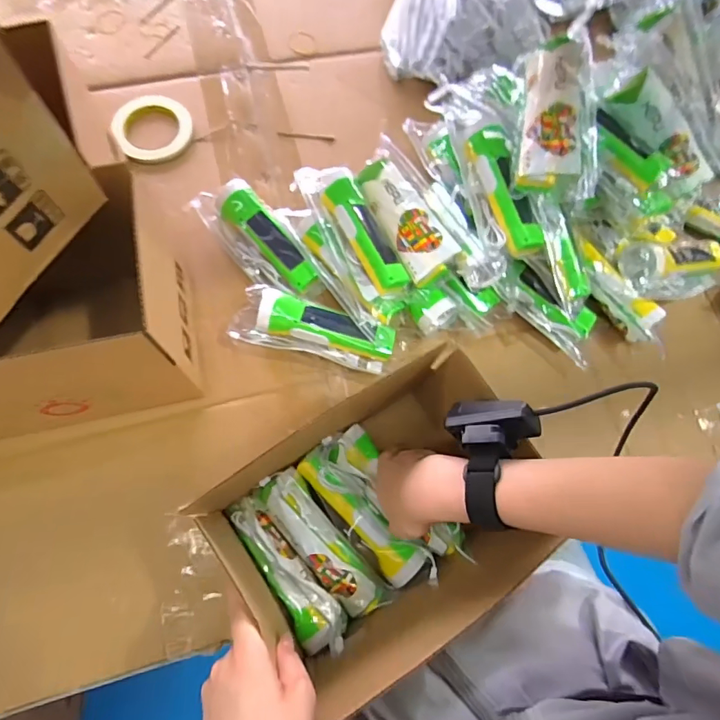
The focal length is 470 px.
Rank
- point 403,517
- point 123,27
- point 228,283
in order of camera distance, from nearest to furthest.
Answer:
point 403,517
point 228,283
point 123,27

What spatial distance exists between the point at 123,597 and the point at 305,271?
427 millimetres

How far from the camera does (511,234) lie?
538mm

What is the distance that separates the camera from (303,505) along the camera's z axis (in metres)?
0.485

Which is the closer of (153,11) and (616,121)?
(616,121)

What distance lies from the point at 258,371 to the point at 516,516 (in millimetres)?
366

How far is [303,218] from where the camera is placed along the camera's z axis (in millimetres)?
595

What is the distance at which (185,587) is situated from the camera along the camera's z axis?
520mm

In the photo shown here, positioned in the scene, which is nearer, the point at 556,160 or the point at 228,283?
the point at 556,160

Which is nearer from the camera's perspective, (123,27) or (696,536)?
(696,536)

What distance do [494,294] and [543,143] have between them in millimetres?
185

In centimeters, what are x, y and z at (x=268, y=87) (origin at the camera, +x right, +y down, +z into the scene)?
(-13.9, -41.6, 71.5)

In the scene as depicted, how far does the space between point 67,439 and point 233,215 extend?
335mm

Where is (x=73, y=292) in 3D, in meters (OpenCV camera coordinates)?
(-0.356, -0.084, 0.583)

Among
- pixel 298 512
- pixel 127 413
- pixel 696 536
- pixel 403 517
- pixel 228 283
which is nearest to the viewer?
pixel 696 536

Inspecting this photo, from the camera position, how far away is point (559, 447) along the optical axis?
62.2cm

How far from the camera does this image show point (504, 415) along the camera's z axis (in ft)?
1.162

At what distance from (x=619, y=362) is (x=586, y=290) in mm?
149

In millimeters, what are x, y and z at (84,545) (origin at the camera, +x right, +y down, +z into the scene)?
(-312, 210, 531)

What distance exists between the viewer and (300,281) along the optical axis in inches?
23.25

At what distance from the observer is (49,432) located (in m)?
0.537

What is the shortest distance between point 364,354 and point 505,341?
19.6 centimetres

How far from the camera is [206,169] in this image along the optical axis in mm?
673
